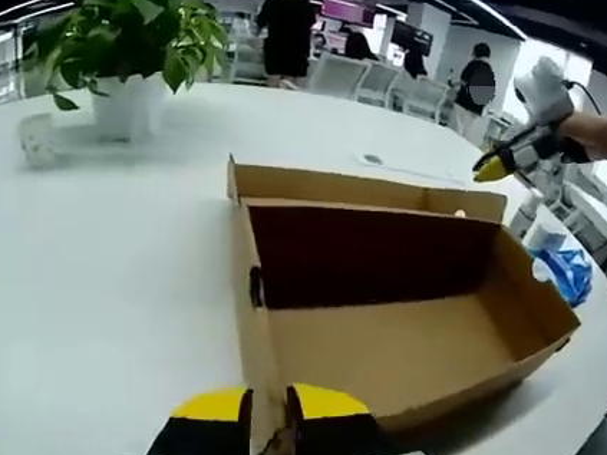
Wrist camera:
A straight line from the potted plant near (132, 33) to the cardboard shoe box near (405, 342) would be 20.4 inches long.
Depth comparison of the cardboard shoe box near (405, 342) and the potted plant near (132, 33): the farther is the potted plant.
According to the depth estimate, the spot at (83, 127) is 19.9 inches from the camera.
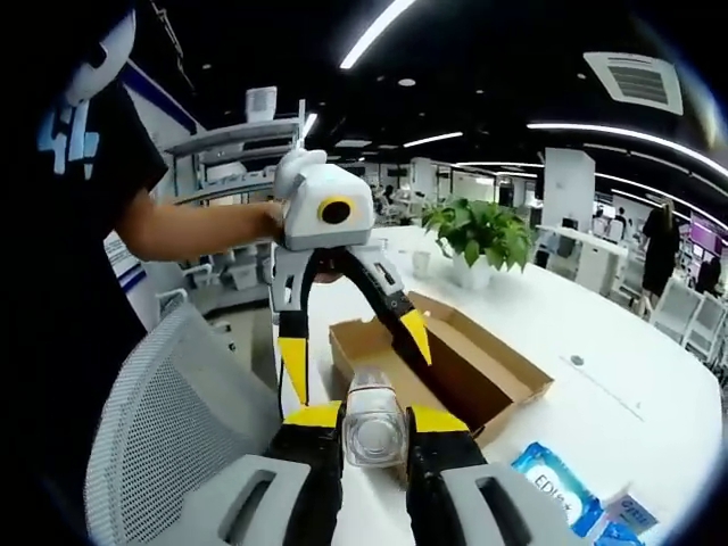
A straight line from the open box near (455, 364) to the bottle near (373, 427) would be 11.5 inches long.
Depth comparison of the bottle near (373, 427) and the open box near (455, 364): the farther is the open box.
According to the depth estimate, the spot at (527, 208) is 181.6 inches from the camera.
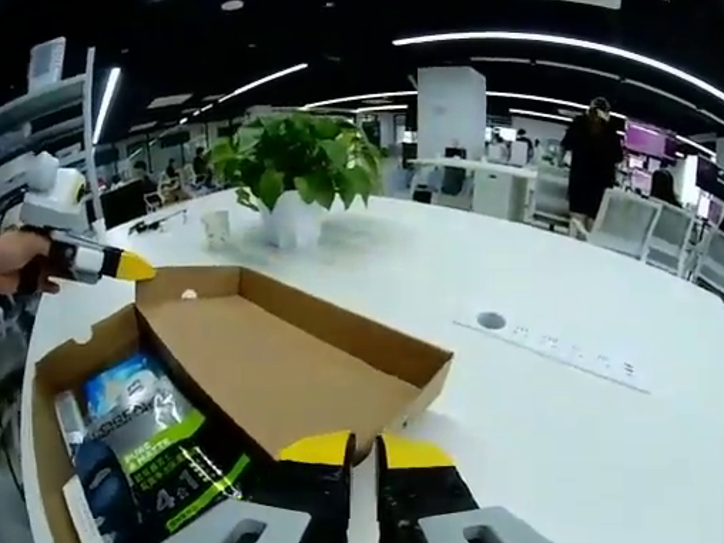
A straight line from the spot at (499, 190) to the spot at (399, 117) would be 145.1 inches long.
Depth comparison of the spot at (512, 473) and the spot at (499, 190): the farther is the spot at (499, 190).
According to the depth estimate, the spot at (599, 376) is 10.2 inches from the camera.
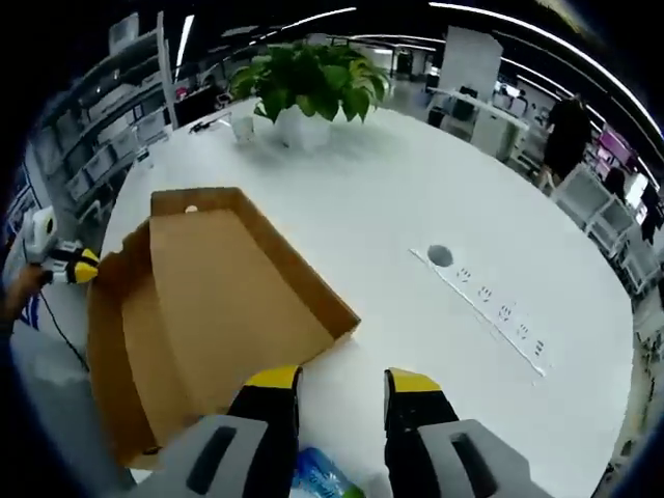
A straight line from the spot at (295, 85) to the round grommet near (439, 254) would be 16.9 inches long.
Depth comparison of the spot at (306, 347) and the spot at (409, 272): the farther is the spot at (409, 272).
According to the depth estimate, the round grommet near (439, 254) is 11.9 inches from the camera.
